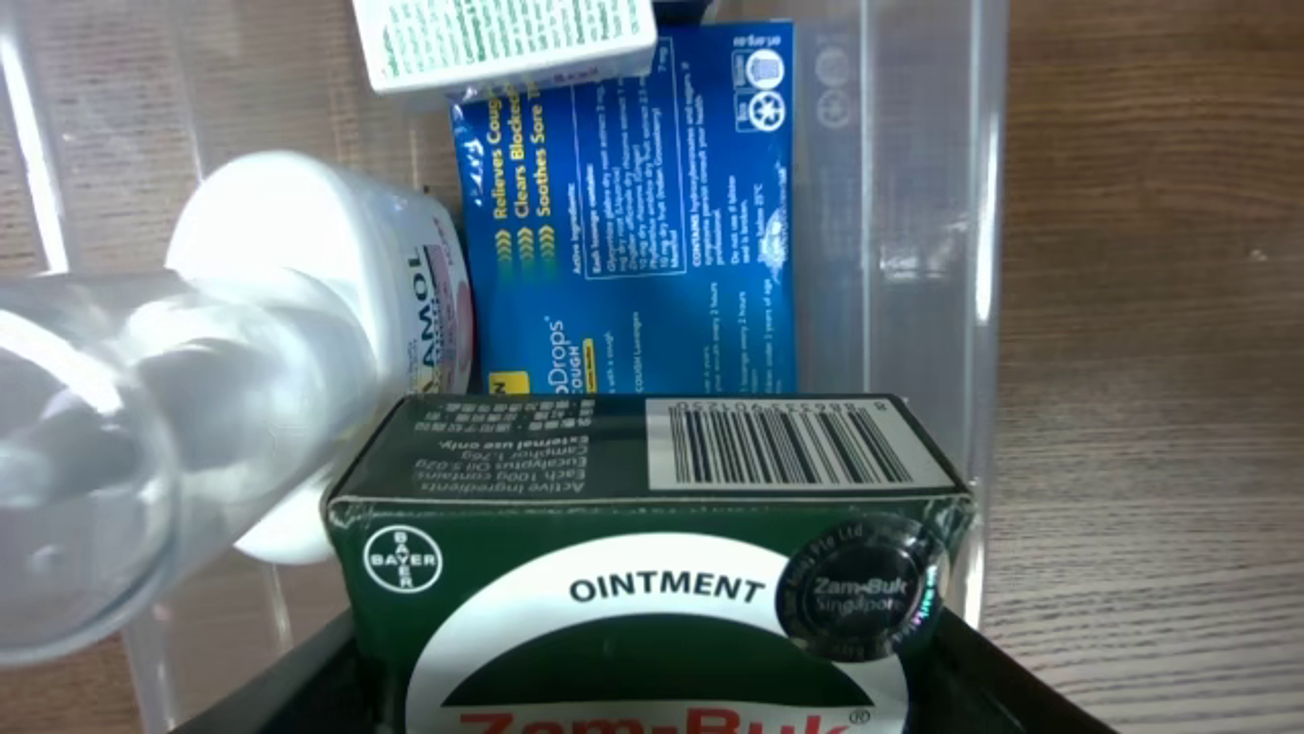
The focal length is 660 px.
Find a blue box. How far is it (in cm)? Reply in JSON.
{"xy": [626, 172], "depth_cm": 15.3}
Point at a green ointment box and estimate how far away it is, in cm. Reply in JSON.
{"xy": [644, 563], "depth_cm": 6.4}
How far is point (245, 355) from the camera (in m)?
0.07
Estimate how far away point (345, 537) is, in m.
0.06
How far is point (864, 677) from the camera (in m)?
0.07
